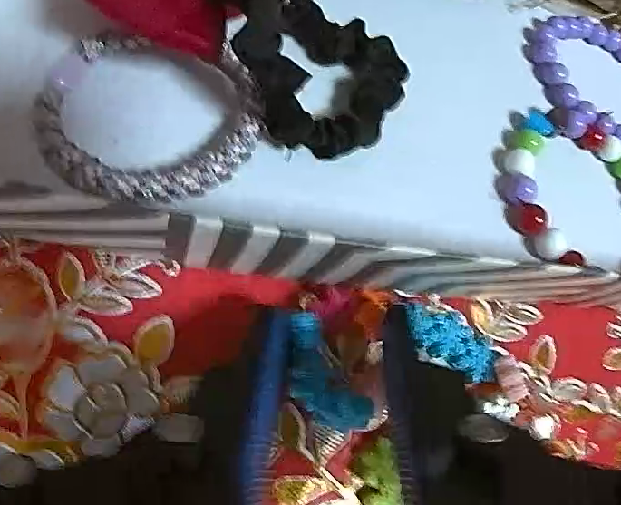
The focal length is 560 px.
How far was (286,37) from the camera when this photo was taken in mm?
155

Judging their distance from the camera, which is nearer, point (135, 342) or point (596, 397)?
point (135, 342)

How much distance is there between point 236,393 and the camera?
9.2 centimetres

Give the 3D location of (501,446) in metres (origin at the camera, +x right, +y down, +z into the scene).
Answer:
(0.029, 0.031, 0.079)

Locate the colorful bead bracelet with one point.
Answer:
[335, 383]

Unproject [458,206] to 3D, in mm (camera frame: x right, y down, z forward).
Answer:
(42, -13, 156)

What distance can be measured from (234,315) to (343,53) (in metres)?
0.080

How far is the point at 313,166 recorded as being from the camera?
14.7 centimetres

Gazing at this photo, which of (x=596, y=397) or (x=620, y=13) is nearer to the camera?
(x=596, y=397)

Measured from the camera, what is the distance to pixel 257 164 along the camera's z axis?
0.142 meters

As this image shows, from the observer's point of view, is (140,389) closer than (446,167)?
Yes

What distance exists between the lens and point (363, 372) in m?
0.132

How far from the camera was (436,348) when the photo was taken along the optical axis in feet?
0.445

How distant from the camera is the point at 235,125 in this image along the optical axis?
0.140 meters

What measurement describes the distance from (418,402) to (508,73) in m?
0.133

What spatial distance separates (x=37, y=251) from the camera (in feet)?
0.401

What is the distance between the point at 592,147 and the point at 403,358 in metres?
0.123

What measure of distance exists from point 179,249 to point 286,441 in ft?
0.170
